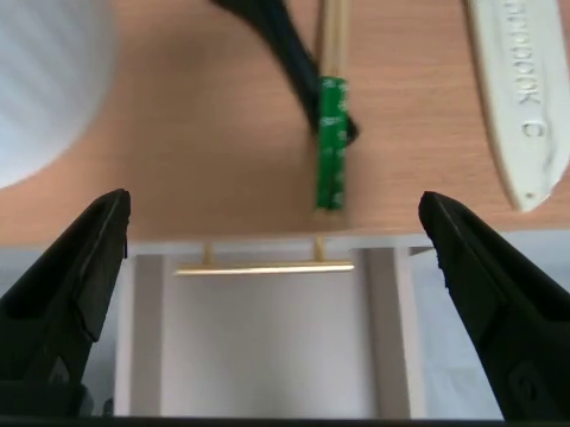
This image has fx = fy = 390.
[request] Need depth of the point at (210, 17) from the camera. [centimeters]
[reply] 27.0 centimeters
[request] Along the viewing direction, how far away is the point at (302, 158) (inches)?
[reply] 9.7 inches
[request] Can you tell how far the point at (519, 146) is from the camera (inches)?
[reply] 9.9 inches
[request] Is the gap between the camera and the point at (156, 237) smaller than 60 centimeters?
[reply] yes
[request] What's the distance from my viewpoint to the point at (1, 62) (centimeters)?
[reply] 14.5 centimeters
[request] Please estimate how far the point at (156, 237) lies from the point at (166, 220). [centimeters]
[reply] 1.3 centimeters
